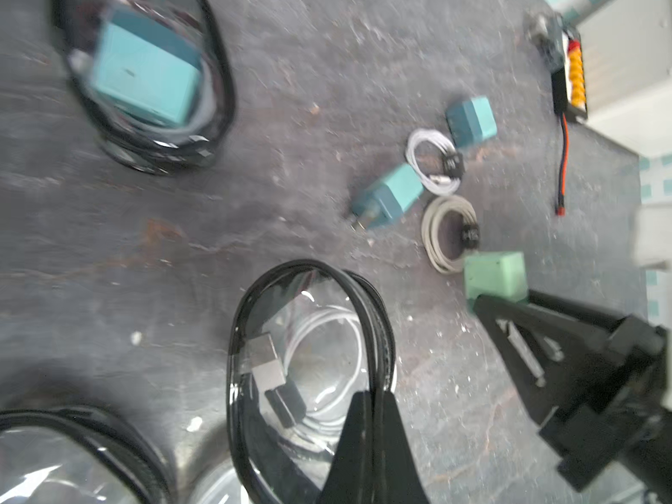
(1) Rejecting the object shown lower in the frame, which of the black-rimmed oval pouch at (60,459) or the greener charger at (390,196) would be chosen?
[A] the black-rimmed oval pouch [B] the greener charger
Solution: [B] the greener charger
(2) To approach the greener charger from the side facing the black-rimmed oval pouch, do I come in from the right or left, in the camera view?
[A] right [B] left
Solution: [B] left
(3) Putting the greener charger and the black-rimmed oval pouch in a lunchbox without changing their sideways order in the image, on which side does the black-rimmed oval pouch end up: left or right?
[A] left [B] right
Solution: [A] left
